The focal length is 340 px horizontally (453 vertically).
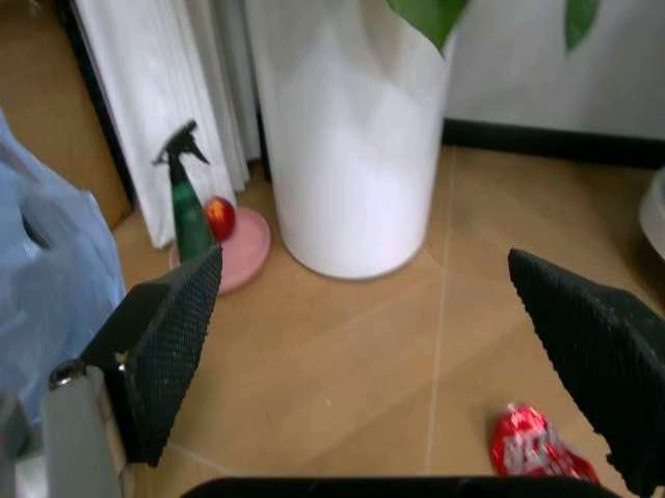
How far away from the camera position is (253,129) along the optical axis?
3.086 ft

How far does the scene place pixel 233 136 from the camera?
0.824m

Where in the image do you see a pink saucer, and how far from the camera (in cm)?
(245,254), 71.8 cm

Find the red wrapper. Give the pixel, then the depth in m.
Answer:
(540, 447), 0.420 m

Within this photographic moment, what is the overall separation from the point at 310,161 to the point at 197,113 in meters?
0.280

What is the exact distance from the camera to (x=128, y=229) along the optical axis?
2.725 feet

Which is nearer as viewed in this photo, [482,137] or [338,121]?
[338,121]

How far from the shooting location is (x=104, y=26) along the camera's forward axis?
58.1cm

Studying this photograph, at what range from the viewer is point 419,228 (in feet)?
2.276

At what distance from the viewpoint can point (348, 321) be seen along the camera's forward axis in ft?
2.041

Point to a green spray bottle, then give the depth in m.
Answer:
(187,208), 0.638 m

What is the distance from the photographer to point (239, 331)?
2.034ft

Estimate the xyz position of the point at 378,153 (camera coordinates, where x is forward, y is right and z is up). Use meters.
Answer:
(0.541, 0.082, 0.119)

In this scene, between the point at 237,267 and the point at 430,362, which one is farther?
the point at 237,267

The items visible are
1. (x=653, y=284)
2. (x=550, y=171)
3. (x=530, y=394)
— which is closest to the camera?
(x=530, y=394)

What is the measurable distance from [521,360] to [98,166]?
0.926 m

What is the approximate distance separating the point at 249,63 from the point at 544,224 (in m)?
0.790

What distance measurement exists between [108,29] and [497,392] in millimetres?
806

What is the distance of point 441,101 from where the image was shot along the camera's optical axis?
1.852 ft

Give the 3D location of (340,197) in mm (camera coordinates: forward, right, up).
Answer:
(583, 21, 70)
